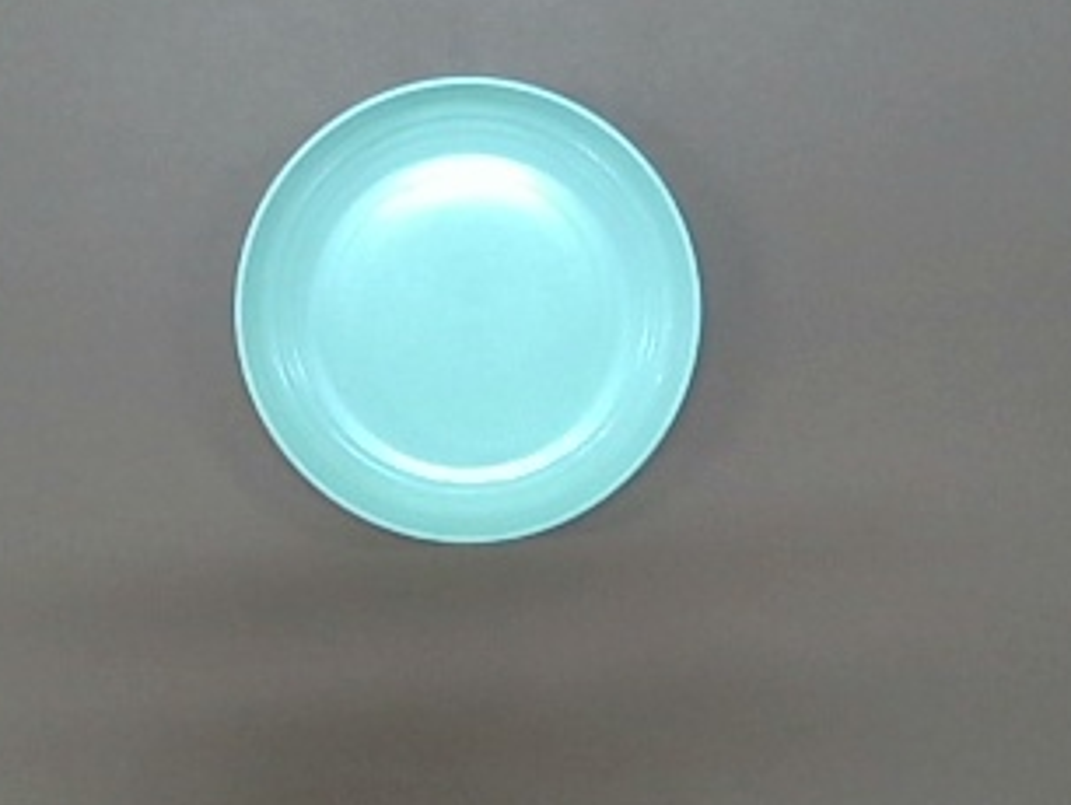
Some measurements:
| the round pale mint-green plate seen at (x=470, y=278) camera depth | 59.5 centimeters |
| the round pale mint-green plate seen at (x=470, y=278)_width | 19.8 centimeters |
